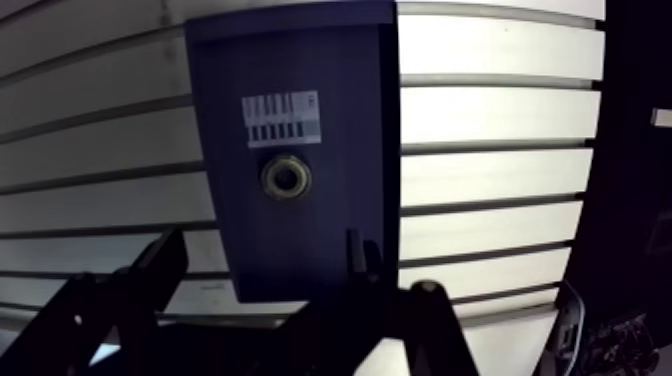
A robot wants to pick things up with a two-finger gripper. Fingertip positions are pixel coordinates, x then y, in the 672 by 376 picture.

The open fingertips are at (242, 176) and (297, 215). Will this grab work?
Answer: No

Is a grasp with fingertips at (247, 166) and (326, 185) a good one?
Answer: Yes

